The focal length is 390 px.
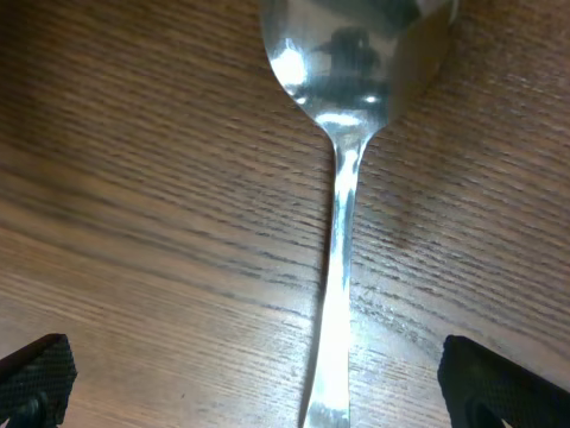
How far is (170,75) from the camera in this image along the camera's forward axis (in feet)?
0.323

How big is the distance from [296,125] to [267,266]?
4.5 cm

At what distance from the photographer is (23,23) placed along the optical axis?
9.3 centimetres

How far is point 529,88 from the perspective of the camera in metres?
0.100

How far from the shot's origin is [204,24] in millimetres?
94

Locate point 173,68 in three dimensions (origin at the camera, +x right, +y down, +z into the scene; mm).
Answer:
(-29, -38, 98)

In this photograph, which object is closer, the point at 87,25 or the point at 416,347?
the point at 87,25

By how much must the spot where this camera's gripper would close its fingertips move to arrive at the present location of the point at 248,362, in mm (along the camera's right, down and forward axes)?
(-5, 18, 43)

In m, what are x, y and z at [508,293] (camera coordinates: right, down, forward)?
(0.068, 0.024, 0.124)

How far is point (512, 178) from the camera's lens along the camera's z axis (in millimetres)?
109

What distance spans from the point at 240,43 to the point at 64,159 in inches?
2.40

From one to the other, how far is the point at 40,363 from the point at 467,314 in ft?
0.395

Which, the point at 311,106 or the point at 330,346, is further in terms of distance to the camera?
the point at 330,346

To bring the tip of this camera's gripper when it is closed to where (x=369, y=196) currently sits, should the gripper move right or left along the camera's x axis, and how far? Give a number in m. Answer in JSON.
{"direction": "right", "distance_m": 0.032}

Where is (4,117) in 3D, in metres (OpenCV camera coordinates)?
(-0.080, -0.028, 0.102)

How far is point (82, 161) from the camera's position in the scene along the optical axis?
0.108m

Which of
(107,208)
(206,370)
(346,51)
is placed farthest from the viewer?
(206,370)

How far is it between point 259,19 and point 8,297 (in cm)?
12.4

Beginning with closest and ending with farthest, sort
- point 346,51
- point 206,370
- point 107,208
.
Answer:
point 346,51 → point 107,208 → point 206,370

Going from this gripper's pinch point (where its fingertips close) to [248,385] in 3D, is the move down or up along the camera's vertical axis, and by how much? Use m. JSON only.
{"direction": "down", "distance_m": 0.029}

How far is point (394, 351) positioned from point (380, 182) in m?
0.061

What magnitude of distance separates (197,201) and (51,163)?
0.147ft

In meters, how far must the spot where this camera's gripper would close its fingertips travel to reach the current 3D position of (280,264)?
0.033

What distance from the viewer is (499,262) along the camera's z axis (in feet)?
0.393

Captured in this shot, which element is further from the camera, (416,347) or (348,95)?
(416,347)

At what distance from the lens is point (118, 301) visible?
127 millimetres

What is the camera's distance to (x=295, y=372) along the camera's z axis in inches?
5.46
